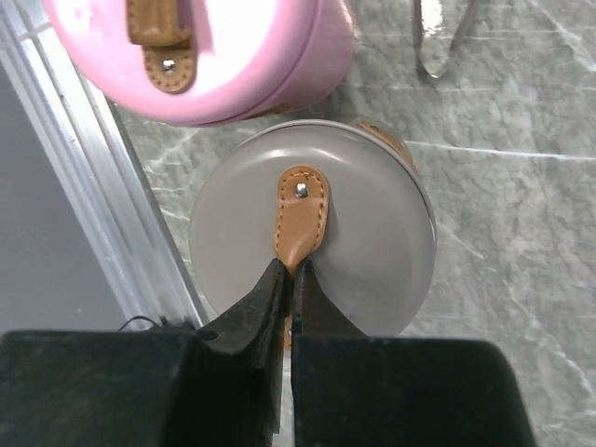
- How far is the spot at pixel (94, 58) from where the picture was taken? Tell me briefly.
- Its depth is about 14.0 centimeters.
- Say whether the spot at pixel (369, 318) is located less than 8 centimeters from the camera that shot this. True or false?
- False
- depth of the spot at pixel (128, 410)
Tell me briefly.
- Roughly 3.0 centimeters.
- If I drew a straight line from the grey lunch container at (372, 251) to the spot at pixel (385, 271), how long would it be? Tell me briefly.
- 1.0 centimeters or so.
